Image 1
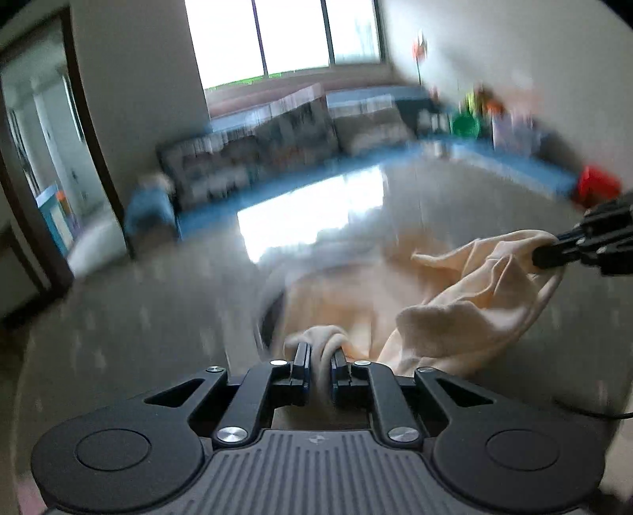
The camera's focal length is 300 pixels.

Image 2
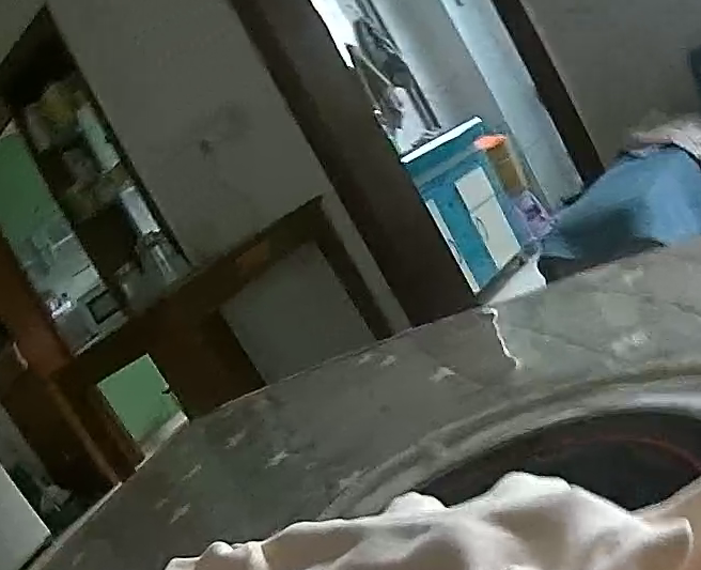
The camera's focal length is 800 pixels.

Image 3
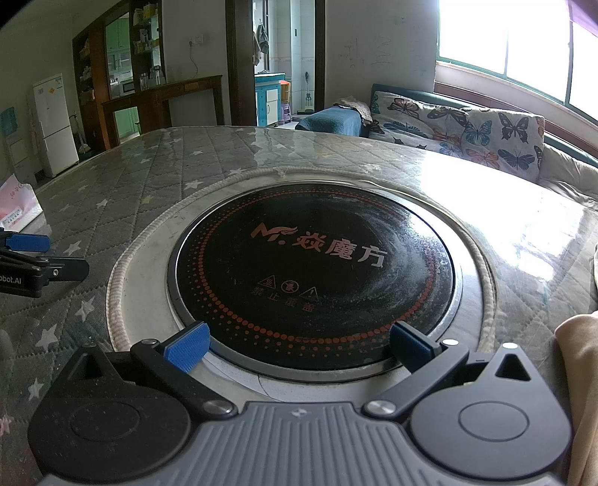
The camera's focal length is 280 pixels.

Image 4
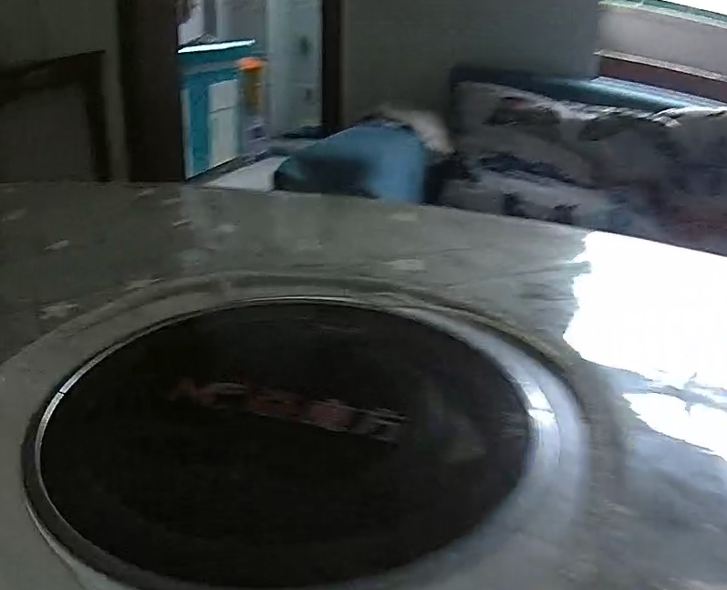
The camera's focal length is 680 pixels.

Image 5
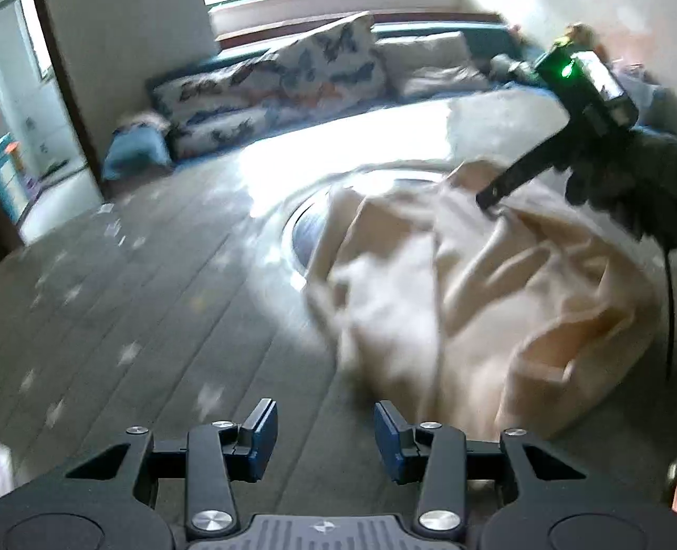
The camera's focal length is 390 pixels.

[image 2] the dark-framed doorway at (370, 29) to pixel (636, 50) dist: 241.6 centimetres.
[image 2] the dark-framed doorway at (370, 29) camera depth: 416.4 centimetres.
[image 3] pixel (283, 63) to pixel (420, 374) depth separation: 345.8 centimetres.
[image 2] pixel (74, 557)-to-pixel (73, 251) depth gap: 463.1 centimetres.
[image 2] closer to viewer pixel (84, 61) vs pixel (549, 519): Pixel (549, 519).
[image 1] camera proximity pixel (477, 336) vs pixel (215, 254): Pixel (477, 336).
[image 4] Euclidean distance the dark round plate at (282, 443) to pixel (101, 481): 7.9 centimetres.
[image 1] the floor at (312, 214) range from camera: 58.7 centimetres.
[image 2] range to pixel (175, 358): 327.2 centimetres.
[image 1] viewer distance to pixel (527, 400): 23.4 centimetres.
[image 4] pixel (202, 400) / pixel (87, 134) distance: 250.3 centimetres.
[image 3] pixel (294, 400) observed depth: 12.7 centimetres.
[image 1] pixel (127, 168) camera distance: 155.7 centimetres.
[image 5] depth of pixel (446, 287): 31.7 centimetres.
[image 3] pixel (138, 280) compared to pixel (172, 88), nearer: Pixel (138, 280).
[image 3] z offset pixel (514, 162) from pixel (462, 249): 99.7 centimetres.
